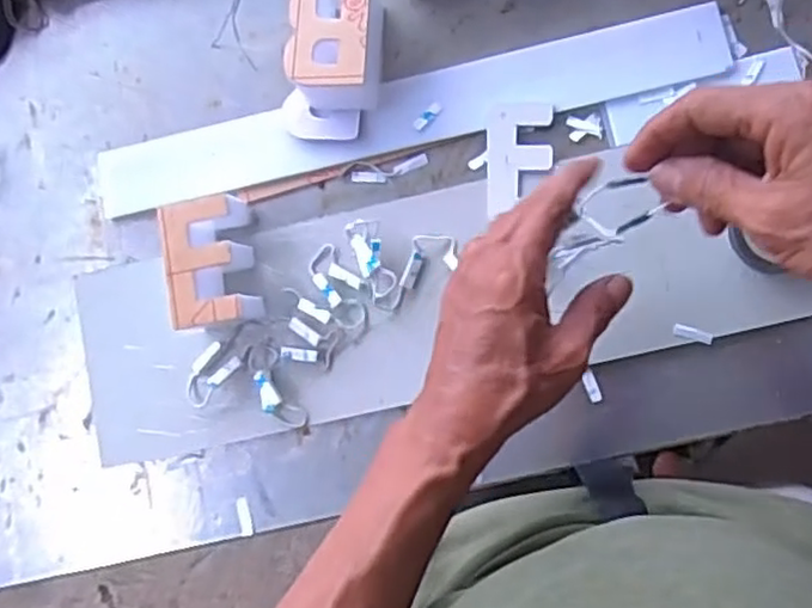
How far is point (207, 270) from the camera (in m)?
0.502
